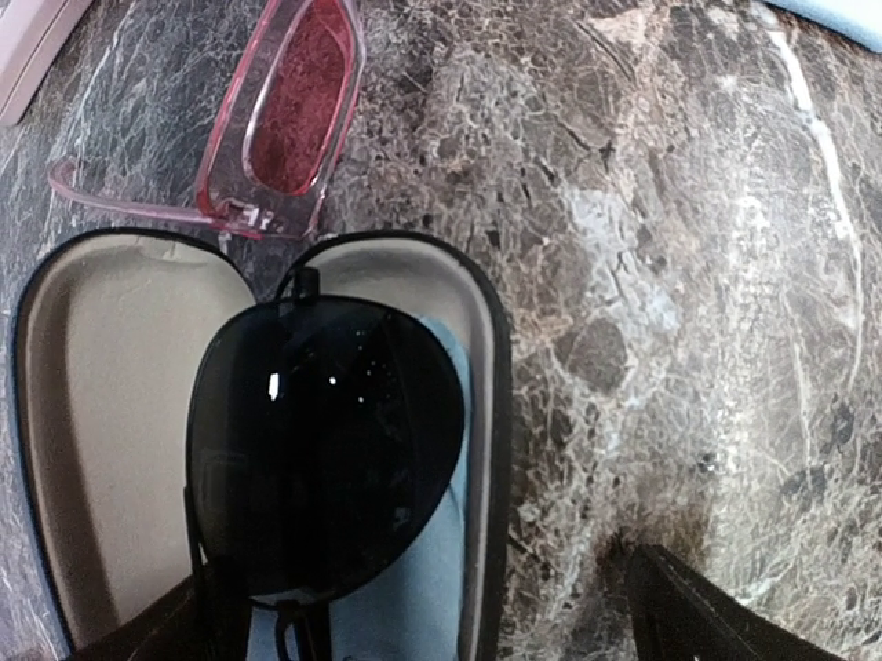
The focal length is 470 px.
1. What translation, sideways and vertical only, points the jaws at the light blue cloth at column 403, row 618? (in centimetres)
left by 0.8 centimetres, down by 0.3 centimetres
